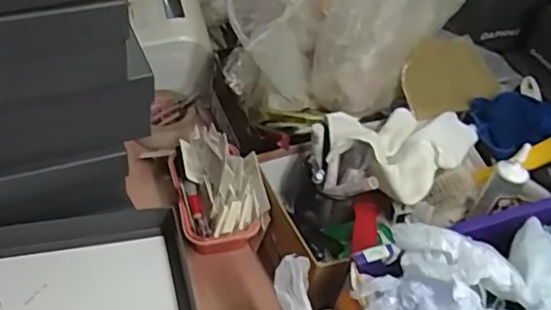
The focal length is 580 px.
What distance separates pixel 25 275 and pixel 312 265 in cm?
32.1

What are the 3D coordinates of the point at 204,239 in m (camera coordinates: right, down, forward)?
(-0.089, 0.106, 0.721)

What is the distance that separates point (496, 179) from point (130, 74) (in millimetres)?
465

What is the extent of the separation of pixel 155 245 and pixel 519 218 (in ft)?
1.395

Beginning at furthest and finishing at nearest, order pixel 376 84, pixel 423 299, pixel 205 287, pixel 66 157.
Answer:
pixel 376 84 → pixel 205 287 → pixel 66 157 → pixel 423 299

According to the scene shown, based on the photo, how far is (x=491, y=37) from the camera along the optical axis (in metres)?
1.040

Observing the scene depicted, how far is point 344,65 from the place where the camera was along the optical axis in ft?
2.720

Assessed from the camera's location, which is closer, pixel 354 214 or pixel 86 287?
pixel 86 287

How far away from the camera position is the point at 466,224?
70.3 centimetres

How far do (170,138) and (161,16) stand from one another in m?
0.229

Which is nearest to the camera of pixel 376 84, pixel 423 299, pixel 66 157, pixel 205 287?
pixel 423 299

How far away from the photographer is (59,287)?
61.2cm

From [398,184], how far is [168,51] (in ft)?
1.346

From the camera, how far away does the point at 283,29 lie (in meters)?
0.802

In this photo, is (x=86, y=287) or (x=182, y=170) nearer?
(x=86, y=287)

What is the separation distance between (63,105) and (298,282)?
0.305 metres

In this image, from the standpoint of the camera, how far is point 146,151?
0.881 meters

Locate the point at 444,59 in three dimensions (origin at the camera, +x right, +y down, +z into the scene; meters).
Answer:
(0.252, -0.142, 0.916)

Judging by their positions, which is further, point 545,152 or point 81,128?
point 545,152

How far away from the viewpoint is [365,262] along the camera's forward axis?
631mm

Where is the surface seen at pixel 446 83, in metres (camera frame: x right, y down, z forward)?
(0.258, -0.108, 0.928)

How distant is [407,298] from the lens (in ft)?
1.910

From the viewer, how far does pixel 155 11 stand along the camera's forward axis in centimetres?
97.5
